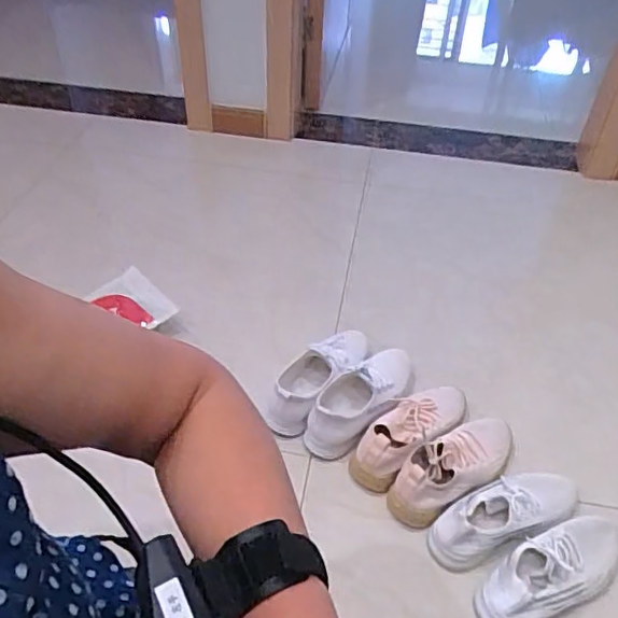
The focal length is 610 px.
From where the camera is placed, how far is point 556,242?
4.754 ft

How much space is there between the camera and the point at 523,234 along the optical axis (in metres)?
1.49

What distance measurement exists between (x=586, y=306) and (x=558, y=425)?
31.9 centimetres

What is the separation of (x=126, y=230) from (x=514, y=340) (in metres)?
0.93

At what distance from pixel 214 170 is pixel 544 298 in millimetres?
844

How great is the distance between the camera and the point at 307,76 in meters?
2.03

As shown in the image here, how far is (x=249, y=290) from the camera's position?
1357mm

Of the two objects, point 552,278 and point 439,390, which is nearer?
point 439,390

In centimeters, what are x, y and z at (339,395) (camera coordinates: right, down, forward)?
(5.1, 14.4, 101.4)

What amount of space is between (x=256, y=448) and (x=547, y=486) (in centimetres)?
71.8

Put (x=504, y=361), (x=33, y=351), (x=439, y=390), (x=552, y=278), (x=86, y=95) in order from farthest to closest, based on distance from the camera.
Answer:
(x=86, y=95), (x=552, y=278), (x=504, y=361), (x=439, y=390), (x=33, y=351)

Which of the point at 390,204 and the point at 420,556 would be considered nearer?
the point at 420,556

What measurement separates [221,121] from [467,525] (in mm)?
1450

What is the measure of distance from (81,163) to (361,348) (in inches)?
41.21

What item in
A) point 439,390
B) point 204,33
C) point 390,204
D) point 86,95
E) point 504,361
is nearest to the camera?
point 439,390

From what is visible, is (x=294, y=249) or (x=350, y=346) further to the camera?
(x=294, y=249)

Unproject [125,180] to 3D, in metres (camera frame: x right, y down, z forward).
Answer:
(-0.491, -0.344, 1.638)

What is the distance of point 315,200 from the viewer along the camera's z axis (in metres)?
1.51

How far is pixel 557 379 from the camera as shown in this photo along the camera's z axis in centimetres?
119.7

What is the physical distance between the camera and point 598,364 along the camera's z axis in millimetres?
1206

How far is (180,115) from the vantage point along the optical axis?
1814 mm

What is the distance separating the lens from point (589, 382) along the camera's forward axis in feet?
3.86

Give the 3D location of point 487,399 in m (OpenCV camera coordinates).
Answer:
(0.344, 0.176, 1.183)
